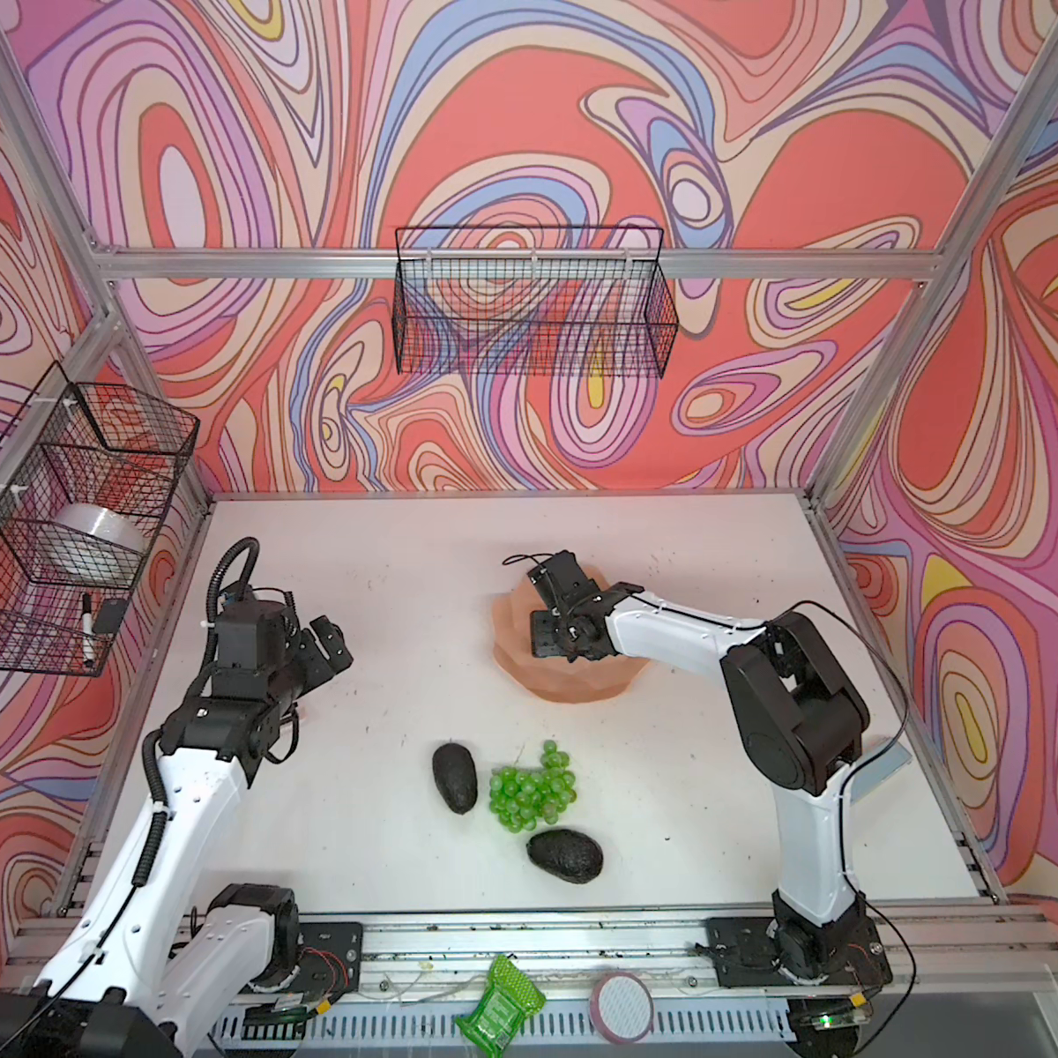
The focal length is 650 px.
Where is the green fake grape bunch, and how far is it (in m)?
(522, 800), 0.805 m
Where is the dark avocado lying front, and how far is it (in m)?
(571, 856), 0.774 m
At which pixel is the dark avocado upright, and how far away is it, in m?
(455, 773), 0.840 m
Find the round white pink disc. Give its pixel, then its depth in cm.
(623, 1007), 67.3 cm
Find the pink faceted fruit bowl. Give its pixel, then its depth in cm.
(559, 678), 98.2 cm
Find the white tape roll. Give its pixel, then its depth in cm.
(108, 532), 73.7 cm
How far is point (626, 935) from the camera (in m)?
0.778
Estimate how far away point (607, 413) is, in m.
1.157
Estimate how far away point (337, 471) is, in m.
1.231
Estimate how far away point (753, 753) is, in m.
0.575
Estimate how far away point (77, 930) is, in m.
0.422
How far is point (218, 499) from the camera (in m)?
1.259
